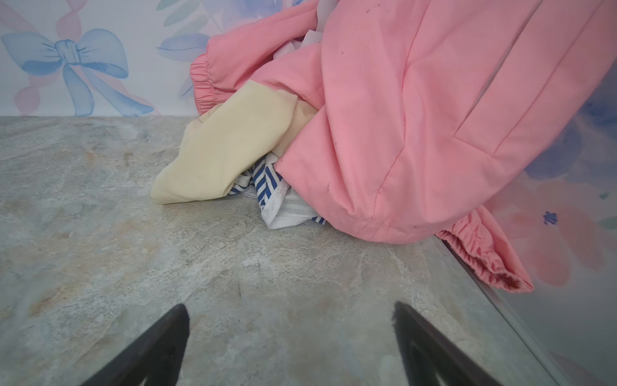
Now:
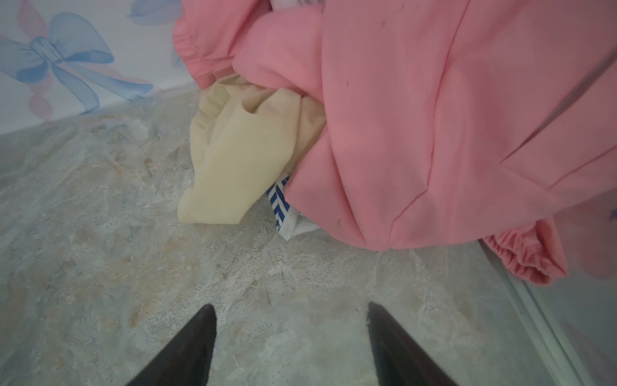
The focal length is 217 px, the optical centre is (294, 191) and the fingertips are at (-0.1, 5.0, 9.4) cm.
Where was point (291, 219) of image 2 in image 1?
[277, 197]
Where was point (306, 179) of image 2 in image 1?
[299, 148]
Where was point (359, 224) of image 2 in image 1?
[347, 185]
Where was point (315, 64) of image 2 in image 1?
[313, 73]
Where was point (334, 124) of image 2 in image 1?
[331, 86]
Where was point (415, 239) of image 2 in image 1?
[397, 218]
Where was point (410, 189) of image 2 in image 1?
[391, 147]
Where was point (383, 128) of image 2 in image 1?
[368, 91]
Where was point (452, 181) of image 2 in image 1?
[422, 149]
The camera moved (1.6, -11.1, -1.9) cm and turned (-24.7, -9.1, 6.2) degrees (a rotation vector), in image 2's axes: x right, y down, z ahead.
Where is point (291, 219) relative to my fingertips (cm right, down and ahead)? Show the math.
Match in image 1: (277, 197)
Lens distortion: small
With the camera's turn undone = (277, 197) rotated by (24.7, 9.1, -6.2) degrees = (307, 98)
Disparity in y = 98 - 219 = -121 px
Pixels from centre = 98 - 191 = -93 px
Depth = (focal length * move down - pixels from centre * move ahead) / disparity = (217 * (-11.1) - (-93) * (-1.9)) / (-121) = (-2408.7 - 176.7) / (-121) = -2585.4 / (-121) = 21.4 cm
Right of the camera ≈ -0.4 cm
Down from the camera ≈ 2.6 cm
From the fingertips = (right, down, depth) - fingertips = (-0.4, 2.6, 21.4) - (-0.1, 5.0, 9.4) = (-0.3, -2.4, 12.0) cm
Between the fingers? no
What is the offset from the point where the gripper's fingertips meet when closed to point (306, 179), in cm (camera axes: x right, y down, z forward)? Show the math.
Match in image 1: (299, 148)
Lens distortion: small
With the camera's turn undone = (299, 148) rotated by (24.7, 9.1, -6.2) degrees = (328, 29)
Disparity in y = 29 - 179 = -150 px
Pixels from centre = 29 - 191 = -162 px
Depth = (focal length * move down - pixels from centre * move ahead) / disparity = (217 * (-11.1) - (-162) * (-1.9)) / (-150) = (-2408.7 - 307.8) / (-150) = -2716.5 / (-150) = 18.1 cm
Right of the camera = (x - centre x) * depth / focal length = (306 - 294) * 18.1 / 217 = 1.0 cm
Down from the camera = (y - centre y) * depth / focal length = (179 - 191) * 18.1 / 217 = -1.0 cm
From the fingertips = (right, down, depth) - fingertips = (1.0, -1.0, 18.1) - (-0.1, 5.0, 9.4) = (1.1, -6.0, 8.7) cm
Between the fingers? no
